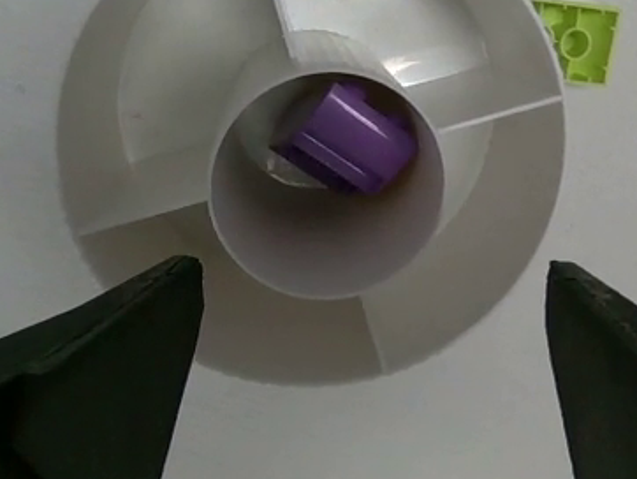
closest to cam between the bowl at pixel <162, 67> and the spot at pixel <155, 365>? The spot at pixel <155, 365>
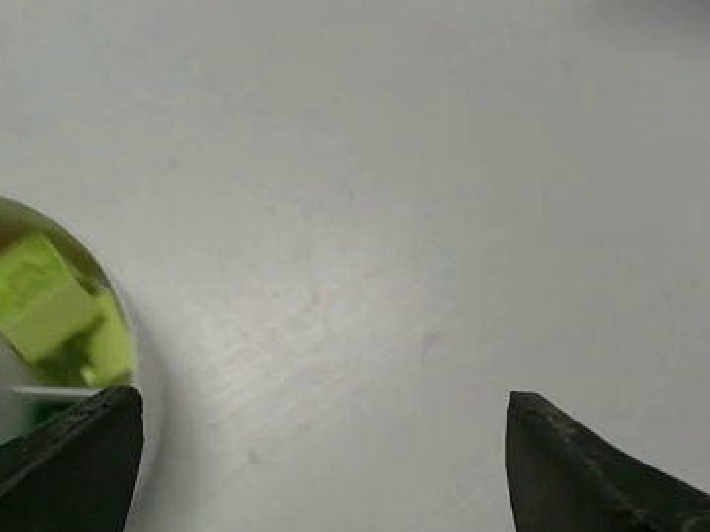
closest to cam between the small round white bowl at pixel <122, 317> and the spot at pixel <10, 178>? The small round white bowl at pixel <122, 317>
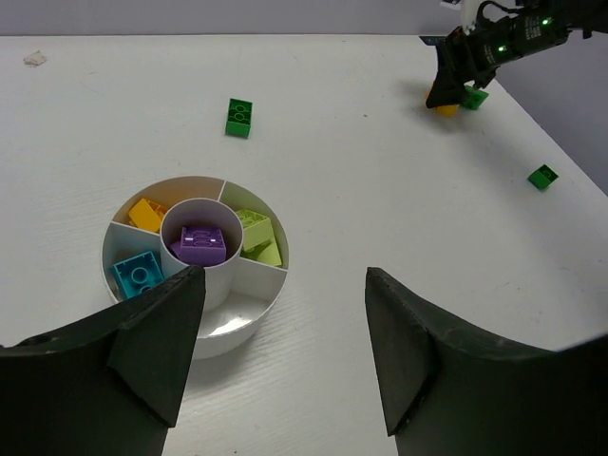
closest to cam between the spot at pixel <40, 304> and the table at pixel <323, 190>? The spot at pixel <40, 304>
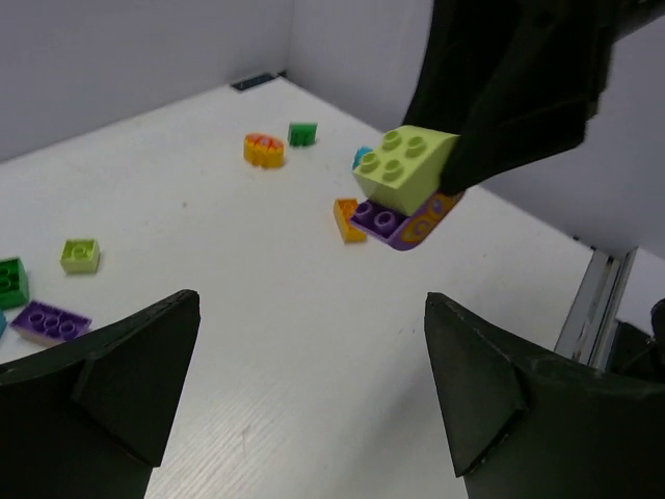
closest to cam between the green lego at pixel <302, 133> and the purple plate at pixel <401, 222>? The purple plate
